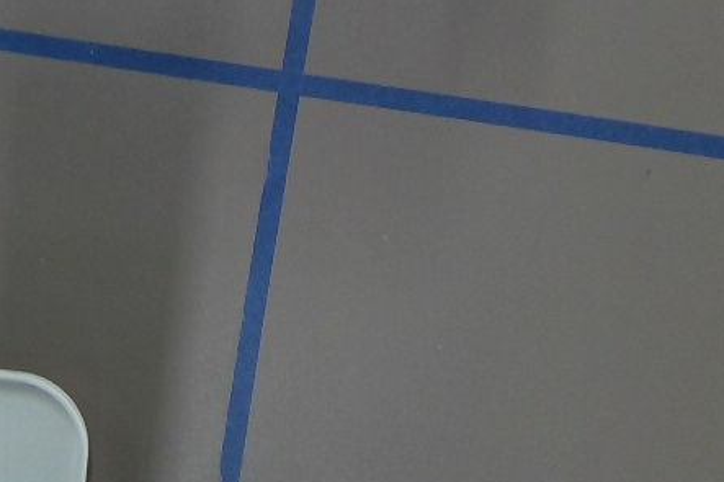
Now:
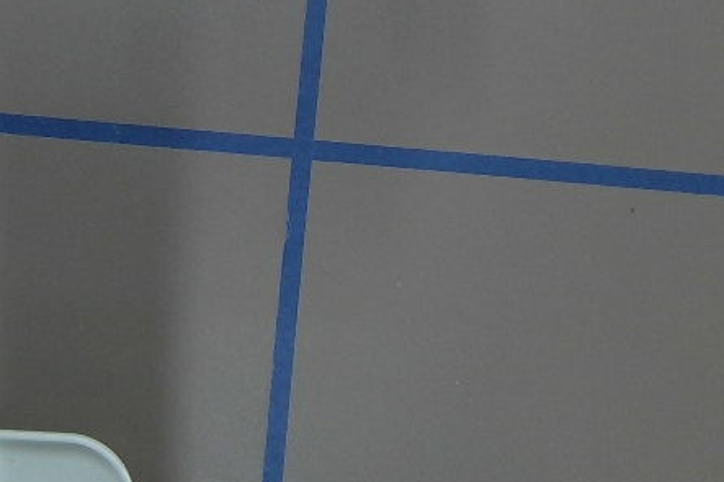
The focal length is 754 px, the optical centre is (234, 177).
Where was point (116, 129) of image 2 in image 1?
[89, 51]
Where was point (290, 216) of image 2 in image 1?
[271, 156]
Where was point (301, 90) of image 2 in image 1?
[292, 19]
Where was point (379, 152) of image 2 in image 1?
[373, 92]
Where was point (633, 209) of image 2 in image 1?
[648, 171]
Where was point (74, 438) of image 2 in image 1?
[26, 377]
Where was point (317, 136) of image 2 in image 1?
[307, 70]
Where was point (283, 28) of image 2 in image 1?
out of view
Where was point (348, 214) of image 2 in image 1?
[335, 158]
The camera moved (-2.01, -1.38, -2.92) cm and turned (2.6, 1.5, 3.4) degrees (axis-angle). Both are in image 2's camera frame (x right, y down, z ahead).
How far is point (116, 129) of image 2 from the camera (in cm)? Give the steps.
In image 1: (89, 51)
Lens distortion: small
Without the rotation = (89, 51) rotated by (-2.6, -1.5, -3.4) degrees = (63, 95)
Parallax in x = 63 - 116 = -53 px
Pixels from centre = 63 - 234 = -171 px
Depth = (focal length · move right - pixels from centre · move ahead) / parallax = (754 · (-2.01) - (-171) · (-2.92)) / (-53) = (-1515.54 - 499.32) / (-53) = -2014.86 / (-53) = 38.0 cm
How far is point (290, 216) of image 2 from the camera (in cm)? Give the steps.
In image 1: (271, 156)
Lens distortion: small
Without the rotation = (271, 156) rotated by (-2.6, -1.5, -3.4) degrees = (251, 189)
Parallax in x = 251 - 290 = -39 px
Pixels from centre = 251 - 234 = 17 px
Depth = (focal length · move right - pixels from centre · move ahead) / parallax = (754 · (-2.01) - 17 · (-2.92)) / (-39) = (-1515.54 - (-49.64)) / (-39) = -1465.9 / (-39) = 37.6 cm
